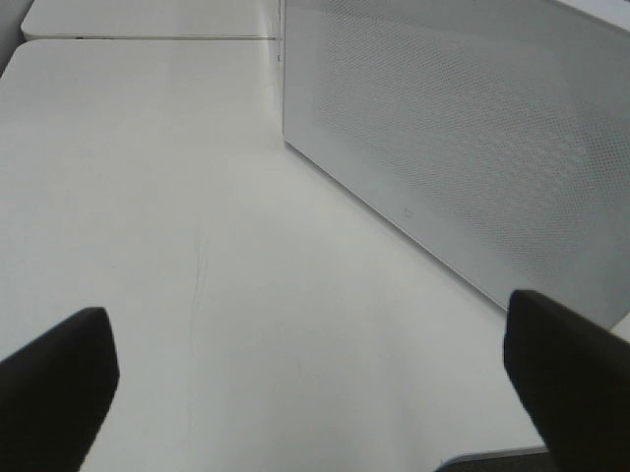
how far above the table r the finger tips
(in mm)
about 250 mm
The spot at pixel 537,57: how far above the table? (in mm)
about 215 mm
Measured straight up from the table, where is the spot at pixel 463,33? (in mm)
about 209 mm
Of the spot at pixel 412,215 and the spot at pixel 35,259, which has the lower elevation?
the spot at pixel 35,259
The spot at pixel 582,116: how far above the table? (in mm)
about 196 mm
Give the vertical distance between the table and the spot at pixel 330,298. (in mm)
about 0 mm
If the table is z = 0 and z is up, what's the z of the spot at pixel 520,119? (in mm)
about 175 mm
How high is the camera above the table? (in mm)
about 361 mm
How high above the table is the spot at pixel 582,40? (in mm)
about 234 mm
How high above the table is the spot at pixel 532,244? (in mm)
about 92 mm
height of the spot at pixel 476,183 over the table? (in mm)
about 111 mm
